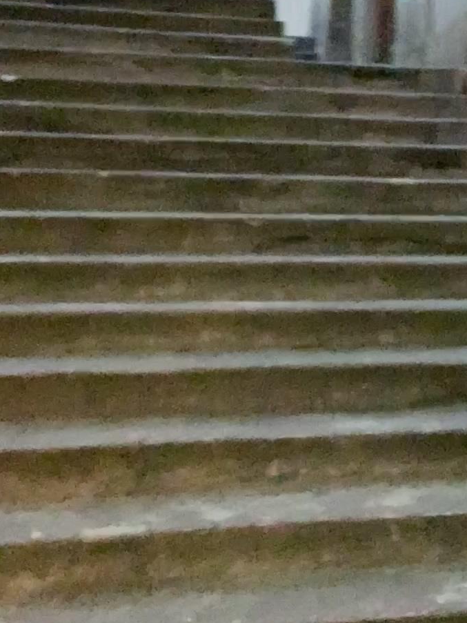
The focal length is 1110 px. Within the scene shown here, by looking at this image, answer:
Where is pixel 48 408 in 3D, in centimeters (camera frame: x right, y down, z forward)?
(-54, 28, 332)

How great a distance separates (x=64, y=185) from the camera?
452 centimetres

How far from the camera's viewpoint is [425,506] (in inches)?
120

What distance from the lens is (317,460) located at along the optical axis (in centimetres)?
326

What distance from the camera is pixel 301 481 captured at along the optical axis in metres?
3.16

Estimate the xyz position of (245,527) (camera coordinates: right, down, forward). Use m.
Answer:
(0.03, 0.57, 2.98)

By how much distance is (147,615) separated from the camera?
2669 mm

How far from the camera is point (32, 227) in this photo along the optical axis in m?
4.24

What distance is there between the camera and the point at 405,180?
484 centimetres

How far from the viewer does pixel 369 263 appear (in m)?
4.24

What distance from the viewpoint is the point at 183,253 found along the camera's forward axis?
4176 millimetres
